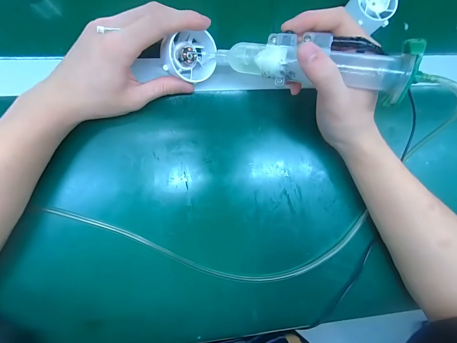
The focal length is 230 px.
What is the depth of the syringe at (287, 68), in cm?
20.1
